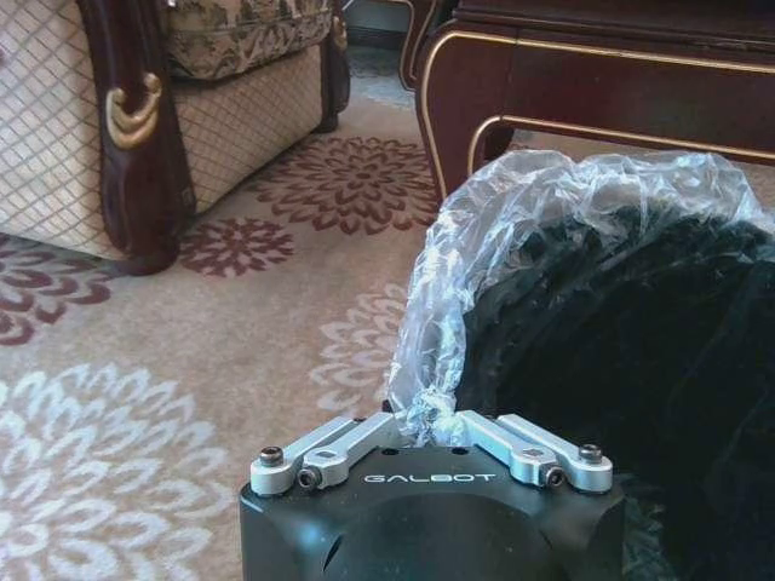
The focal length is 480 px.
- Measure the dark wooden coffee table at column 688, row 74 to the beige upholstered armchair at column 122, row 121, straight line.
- It's about 74.3 cm.
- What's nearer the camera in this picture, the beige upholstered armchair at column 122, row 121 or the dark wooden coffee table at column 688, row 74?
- I'd say the dark wooden coffee table.
